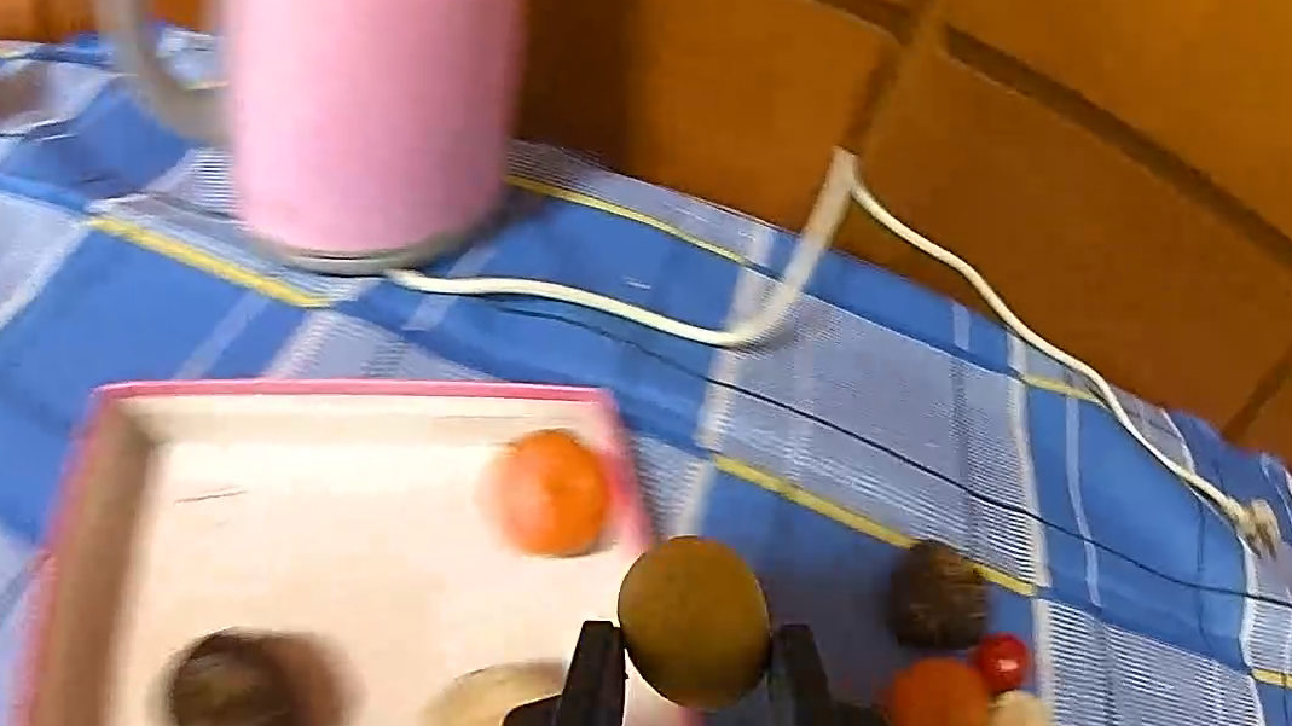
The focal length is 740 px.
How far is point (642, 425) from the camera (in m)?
0.301
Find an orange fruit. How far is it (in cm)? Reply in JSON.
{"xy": [934, 709], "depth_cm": 22.2}
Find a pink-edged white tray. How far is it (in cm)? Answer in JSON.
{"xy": [94, 477], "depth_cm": 18.6}
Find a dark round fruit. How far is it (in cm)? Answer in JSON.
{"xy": [236, 701], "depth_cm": 15.9}
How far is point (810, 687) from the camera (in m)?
0.097
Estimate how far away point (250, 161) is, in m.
0.269
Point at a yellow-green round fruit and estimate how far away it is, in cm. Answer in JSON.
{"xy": [695, 619], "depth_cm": 11.8}
